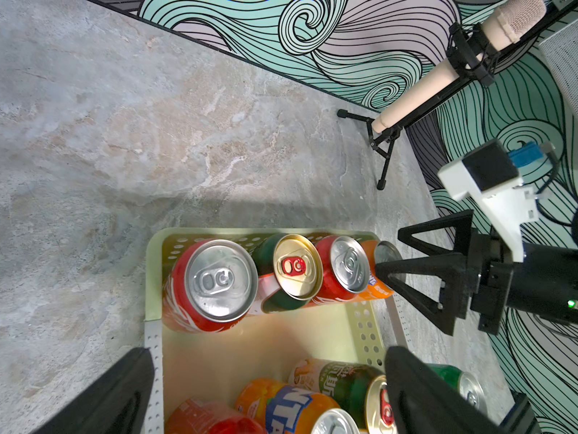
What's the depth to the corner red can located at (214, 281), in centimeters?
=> 16.4 centimeters or so.
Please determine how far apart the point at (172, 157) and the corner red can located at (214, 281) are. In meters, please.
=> ~0.205 meters
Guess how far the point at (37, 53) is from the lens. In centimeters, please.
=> Around 25.0 centimeters.
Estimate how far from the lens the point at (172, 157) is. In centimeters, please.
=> The camera is 30.2 centimeters from the point at (172, 157).
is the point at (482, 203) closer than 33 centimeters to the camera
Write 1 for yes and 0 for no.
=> 1
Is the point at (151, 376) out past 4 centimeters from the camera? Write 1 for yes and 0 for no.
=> 1
